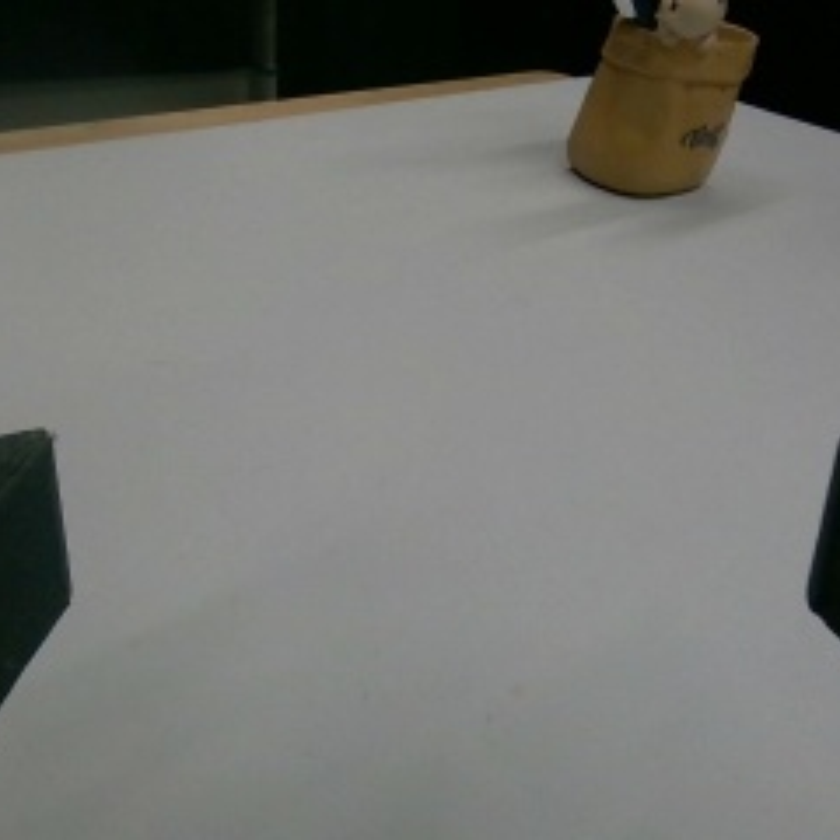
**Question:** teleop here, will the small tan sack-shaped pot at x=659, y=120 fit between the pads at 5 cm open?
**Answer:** no

